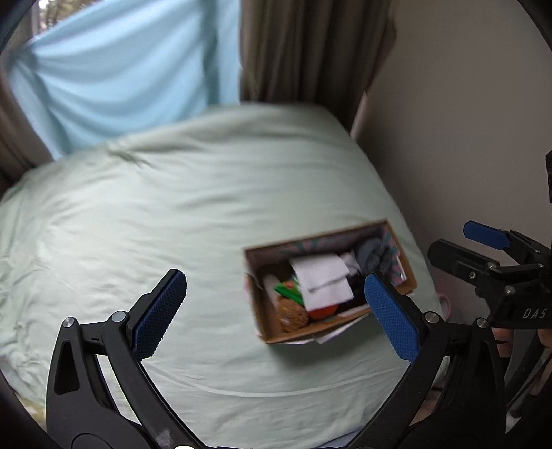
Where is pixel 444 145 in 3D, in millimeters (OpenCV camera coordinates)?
(534, -221, 485)

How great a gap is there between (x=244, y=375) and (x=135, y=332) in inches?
15.41

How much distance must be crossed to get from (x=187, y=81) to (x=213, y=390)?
1.071 metres

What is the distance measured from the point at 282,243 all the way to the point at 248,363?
262 mm

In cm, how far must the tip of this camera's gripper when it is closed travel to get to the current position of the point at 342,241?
33.5

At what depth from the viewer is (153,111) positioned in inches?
31.01

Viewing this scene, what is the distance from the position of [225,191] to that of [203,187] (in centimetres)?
7.0

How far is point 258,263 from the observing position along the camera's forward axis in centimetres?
43.3

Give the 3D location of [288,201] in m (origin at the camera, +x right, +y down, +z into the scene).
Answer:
(0.038, -0.041, 0.582)

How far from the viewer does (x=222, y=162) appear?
63.1cm

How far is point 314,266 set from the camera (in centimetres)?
40.6

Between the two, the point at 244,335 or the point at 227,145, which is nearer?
the point at 244,335

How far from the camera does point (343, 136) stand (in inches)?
29.64

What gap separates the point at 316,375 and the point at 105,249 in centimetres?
61.7

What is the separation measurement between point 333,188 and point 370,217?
0.459 ft

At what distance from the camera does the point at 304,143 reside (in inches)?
27.69

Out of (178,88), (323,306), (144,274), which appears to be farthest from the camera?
(178,88)

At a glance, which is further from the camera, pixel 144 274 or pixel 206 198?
pixel 206 198

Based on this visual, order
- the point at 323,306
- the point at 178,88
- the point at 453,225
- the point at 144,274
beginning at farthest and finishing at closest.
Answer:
the point at 178,88 > the point at 453,225 > the point at 144,274 > the point at 323,306

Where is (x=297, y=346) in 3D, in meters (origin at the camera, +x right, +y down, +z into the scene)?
(0.047, 0.272, 0.382)

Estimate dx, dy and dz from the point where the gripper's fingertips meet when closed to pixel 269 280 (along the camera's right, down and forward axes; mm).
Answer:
(-11, 99, 300)

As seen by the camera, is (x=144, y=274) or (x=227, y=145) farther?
(x=227, y=145)

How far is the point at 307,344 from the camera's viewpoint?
38.5 centimetres

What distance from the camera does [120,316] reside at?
0.066 metres

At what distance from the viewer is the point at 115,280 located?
0.409 m

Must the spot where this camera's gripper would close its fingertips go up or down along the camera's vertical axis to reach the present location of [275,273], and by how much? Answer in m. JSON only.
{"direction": "down", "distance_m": 0.087}

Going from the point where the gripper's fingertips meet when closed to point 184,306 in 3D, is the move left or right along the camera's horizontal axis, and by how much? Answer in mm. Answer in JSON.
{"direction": "left", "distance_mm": 201}
